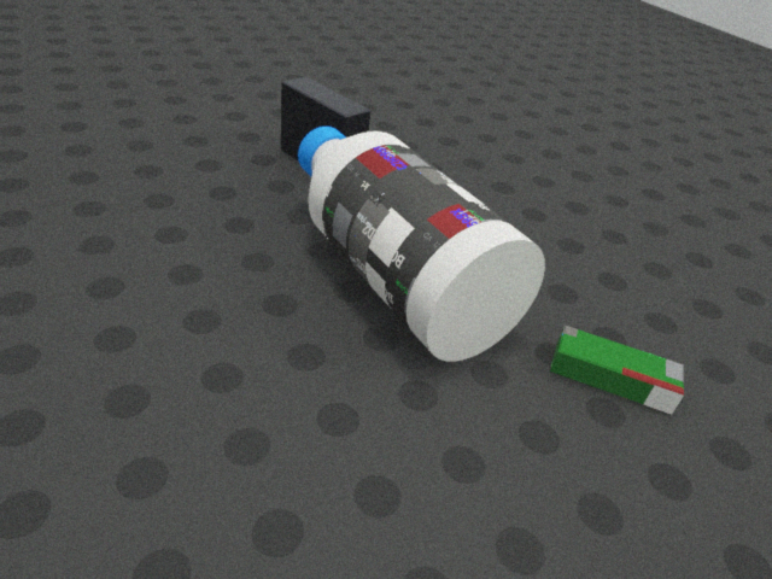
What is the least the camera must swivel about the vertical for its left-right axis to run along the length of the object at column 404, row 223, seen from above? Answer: 57°
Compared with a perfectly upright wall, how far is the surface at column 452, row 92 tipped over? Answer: 90°
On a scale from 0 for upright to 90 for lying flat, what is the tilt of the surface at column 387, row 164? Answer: 75°
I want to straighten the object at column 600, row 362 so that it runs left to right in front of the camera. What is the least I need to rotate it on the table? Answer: 22°
